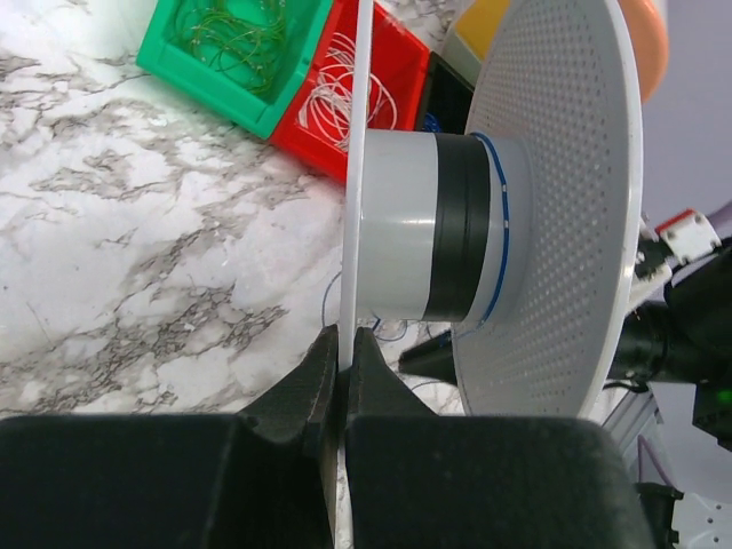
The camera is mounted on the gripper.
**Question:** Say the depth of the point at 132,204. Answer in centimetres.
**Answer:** About 36.4 cm from the camera.

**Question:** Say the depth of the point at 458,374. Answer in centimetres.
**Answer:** About 21.2 cm from the camera.

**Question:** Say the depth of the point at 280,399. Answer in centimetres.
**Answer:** About 8.6 cm from the camera.

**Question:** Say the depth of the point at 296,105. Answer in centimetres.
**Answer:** About 40.3 cm from the camera.

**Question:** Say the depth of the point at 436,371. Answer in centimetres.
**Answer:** About 31.2 cm from the camera.

